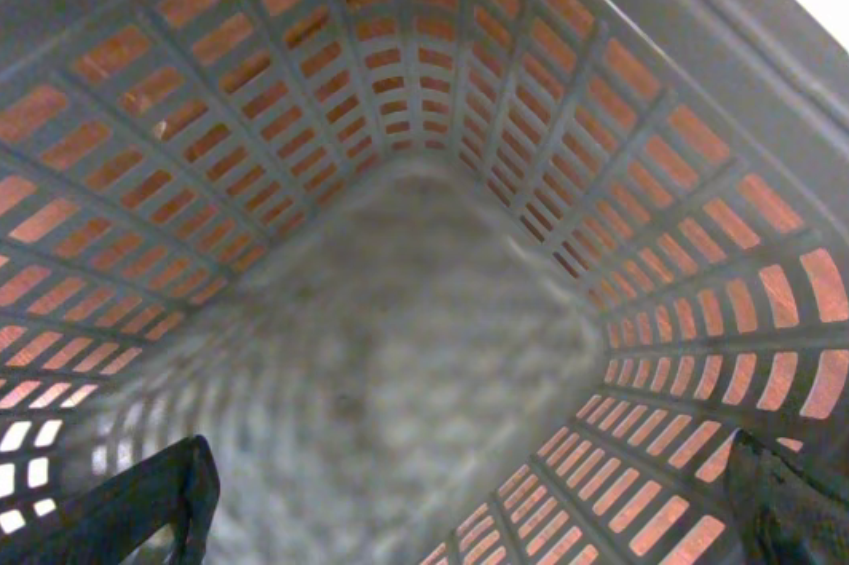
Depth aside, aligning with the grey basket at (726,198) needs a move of 9.6 centimetres right and 1.3 centimetres up.
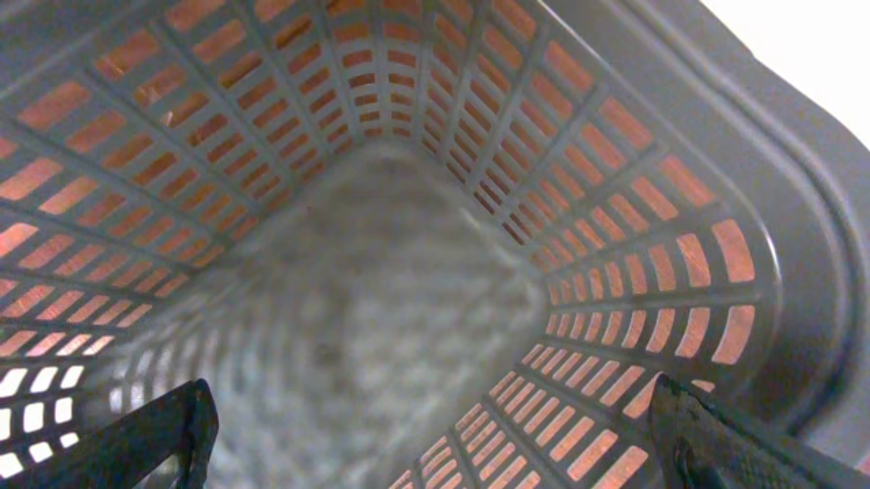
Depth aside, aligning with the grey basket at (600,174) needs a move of 8.4 centimetres right and 0.6 centimetres up.
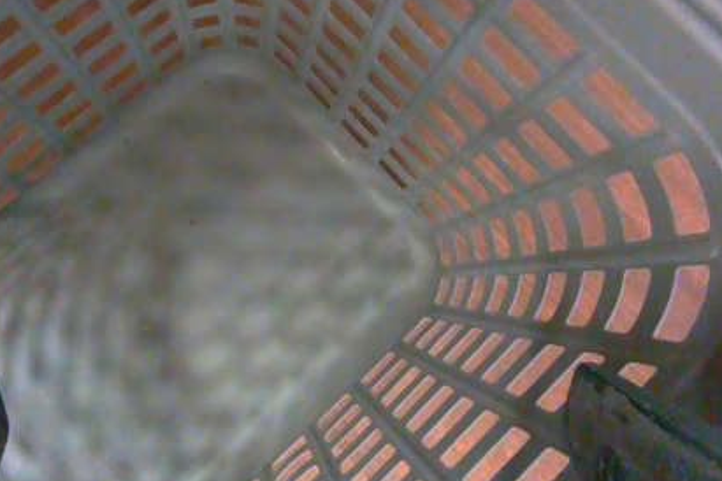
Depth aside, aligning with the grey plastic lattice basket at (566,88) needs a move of 9.5 centimetres right and 2.1 centimetres up.
